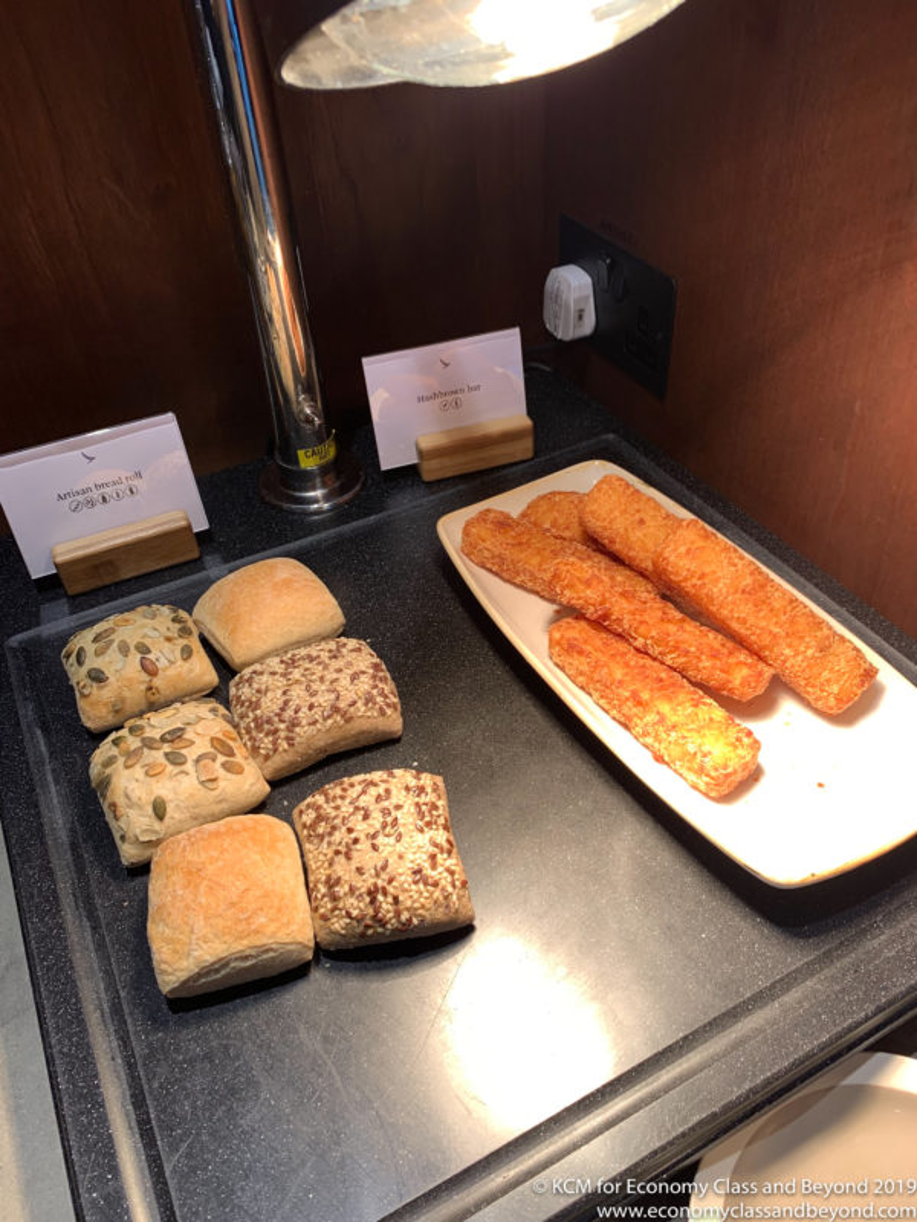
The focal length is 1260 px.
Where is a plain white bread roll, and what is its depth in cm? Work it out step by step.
Position in the image: (228, 906)
Endpoints: (171, 996), (280, 821)
Size in pixels = sqrt((280 - 171)**2 + (996 - 821)**2) = 206 px
Physical size ~ 8.4 cm
Depth = focal length * physical size / size in pixels = 1260 * 8.4 / 206 = 51.4 cm
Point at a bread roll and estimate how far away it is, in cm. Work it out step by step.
Position in the image: (173, 776)
Endpoints: (103, 808), (242, 743)
Size in pixels = sqrt((242 - 103)**2 + (808 - 743)**2) = 153 px
Physical size ~ 6.8 cm
Depth = focal length * physical size / size in pixels = 1260 * 6.8 / 153 = 56.0 cm
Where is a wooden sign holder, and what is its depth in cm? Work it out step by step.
Position in the image: (124, 552)
Endpoints: (57, 570), (193, 532)
Size in pixels = sqrt((193 - 57)**2 + (570 - 532)**2) = 141 px
Physical size ~ 7.6 cm
Depth = focal length * physical size / size in pixels = 1260 * 7.6 / 141 = 67.9 cm
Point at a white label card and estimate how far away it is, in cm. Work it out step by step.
Position in the image: (442, 390)
Endpoints: (373, 417), (521, 358)
Size in pixels = sqrt((521 - 373)**2 + (417 - 358)**2) = 159 px
Physical size ~ 9.0 cm
Depth = focal length * physical size / size in pixels = 1260 * 9.0 / 159 = 71.3 cm
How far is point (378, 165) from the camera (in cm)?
71.2
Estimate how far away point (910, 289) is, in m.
0.562
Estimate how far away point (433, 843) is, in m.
0.532
